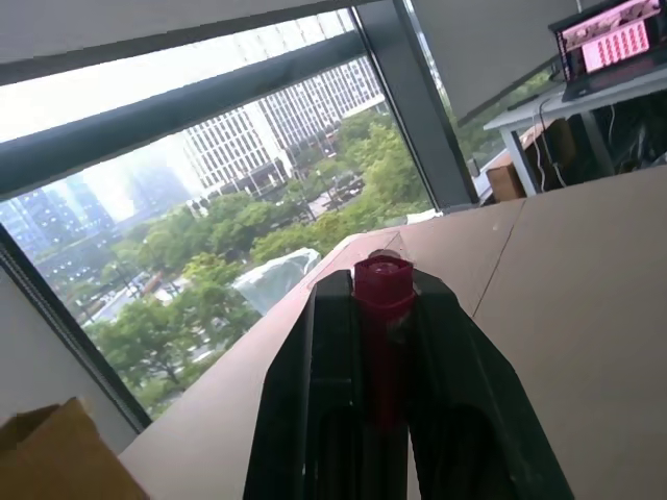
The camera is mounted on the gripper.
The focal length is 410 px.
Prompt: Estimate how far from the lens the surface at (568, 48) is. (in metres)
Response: 1.391 metres

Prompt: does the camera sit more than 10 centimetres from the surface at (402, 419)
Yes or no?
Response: no

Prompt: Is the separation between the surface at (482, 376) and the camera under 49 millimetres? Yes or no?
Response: no

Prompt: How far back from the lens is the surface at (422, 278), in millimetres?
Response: 84 millimetres

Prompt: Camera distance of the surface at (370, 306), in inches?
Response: 3.0 inches

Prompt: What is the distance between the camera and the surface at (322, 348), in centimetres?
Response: 6.7 centimetres

